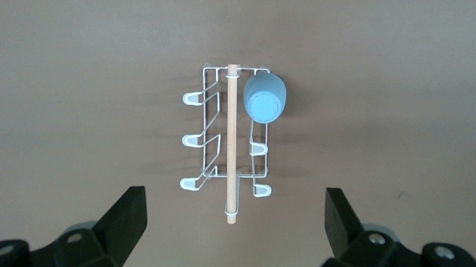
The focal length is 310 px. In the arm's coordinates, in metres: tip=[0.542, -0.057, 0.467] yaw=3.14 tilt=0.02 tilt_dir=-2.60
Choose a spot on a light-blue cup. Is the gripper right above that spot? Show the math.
Light-blue cup: at (265, 91)
Spot straight below the gripper: (246, 102)
Offset right in the image ≈ 0.031 m
Offset up in the image ≈ 0.036 m
Image right, in the arm's axes = (cos(yaw), sin(yaw)) = (cos(3.14), sin(3.14)) = (-1.000, 0.002)
Image up, in the arm's axes = (-sin(yaw), cos(yaw)) = (-0.002, -1.000)
Move = offset right × image right + offset up × image up = 0.031 × (-1.000, 0.002) + 0.036 × (-0.002, -1.000) = (-0.031, -0.036) m
New position = tip + move = (0.542, -0.057) + (-0.031, -0.036) = (0.511, -0.093) m
Length of the move = √((-0.031)² + (-0.036)²) = 0.048 m
Lined up (within 0.02 m)? 0.048 ≥ 0.02, so no
